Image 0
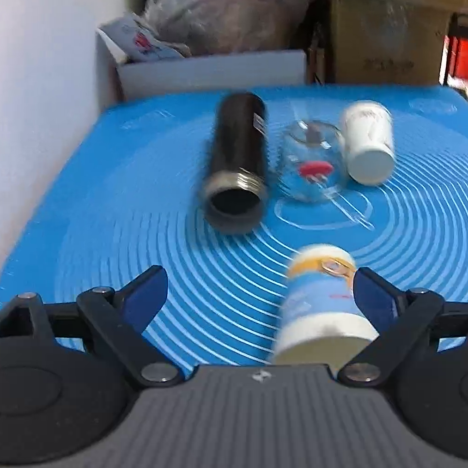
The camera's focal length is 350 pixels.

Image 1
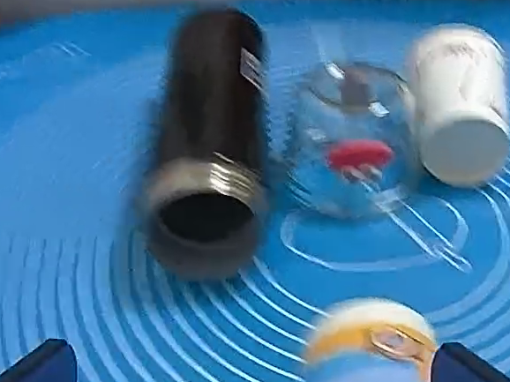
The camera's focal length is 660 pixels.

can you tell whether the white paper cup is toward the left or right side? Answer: right
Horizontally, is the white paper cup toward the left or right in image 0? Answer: right
